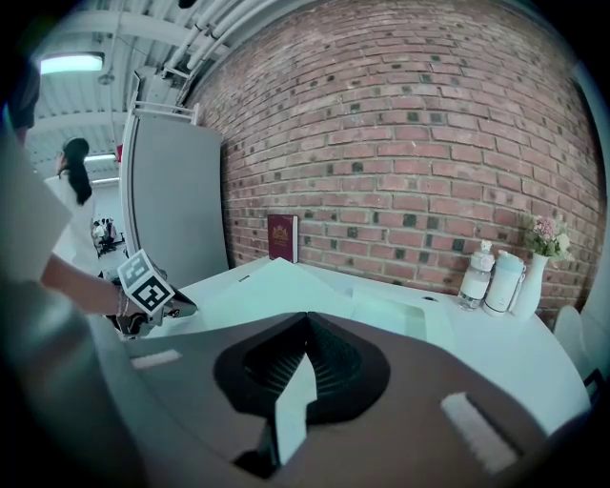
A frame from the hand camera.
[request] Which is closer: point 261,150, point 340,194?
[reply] point 340,194
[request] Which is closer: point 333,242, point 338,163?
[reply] point 338,163
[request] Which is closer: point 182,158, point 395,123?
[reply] point 395,123
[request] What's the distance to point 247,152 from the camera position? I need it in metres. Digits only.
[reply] 0.705
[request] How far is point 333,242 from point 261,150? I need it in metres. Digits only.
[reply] 0.587
